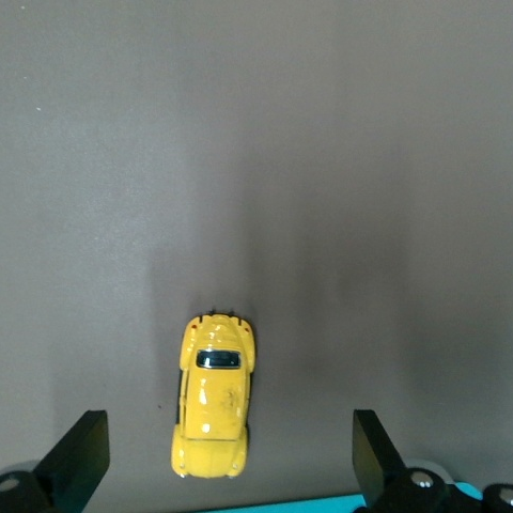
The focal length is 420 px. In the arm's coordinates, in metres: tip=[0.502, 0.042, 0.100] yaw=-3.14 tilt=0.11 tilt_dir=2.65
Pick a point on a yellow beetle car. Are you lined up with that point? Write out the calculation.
Yellow beetle car: pixel (217, 350)
Spot straight below the gripper: (226, 348)
Offset right in the image ≈ -0.005 m
Offset up in the image ≈ -0.001 m
Image right, in the arm's axes = (cos(yaw), sin(yaw)) = (cos(-3.14), sin(-3.14)) = (-1.000, -0.002)
Image up, in the arm's axes = (-sin(yaw), cos(yaw)) = (0.002, -1.000)
Move = offset right * image right + offset up * image up = -0.005 * (-1.000, -0.002) + (-0.001) * (0.002, -1.000) = (0.005, 0.001) m
Target = tip + move = (0.502, 0.042) + (0.005, 0.001) = (0.507, 0.043) m
Distance to move = sqrt(0.005^2 + 0.001^2) = 0.005 m
Lined up (within 0.02 m)? 0.005 < 0.02, so yes
